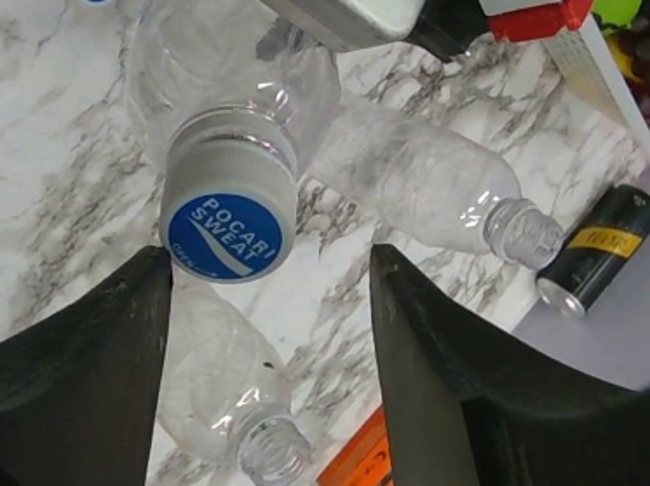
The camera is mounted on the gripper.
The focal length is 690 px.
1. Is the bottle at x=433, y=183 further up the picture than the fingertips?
Yes
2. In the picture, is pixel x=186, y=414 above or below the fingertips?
Below
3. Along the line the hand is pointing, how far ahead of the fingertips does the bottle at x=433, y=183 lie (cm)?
~14.6 cm
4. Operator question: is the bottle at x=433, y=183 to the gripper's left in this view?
No
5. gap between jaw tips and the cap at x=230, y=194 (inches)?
~0.7 in
